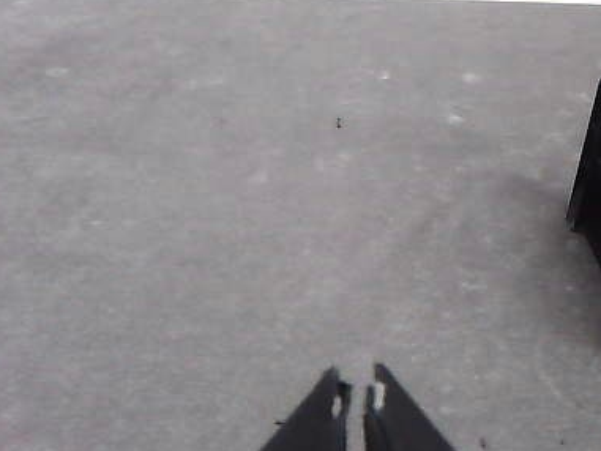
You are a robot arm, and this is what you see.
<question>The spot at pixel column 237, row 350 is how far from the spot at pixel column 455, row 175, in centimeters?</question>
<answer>18</answer>
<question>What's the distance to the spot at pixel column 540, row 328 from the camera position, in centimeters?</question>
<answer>30</answer>
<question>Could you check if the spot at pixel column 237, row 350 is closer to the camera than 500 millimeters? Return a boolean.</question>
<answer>true</answer>
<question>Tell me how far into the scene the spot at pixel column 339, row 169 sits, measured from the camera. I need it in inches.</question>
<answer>16</answer>
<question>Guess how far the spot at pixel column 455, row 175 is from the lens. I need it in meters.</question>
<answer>0.41</answer>
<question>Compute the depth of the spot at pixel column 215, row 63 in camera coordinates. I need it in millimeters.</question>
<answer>555</answer>
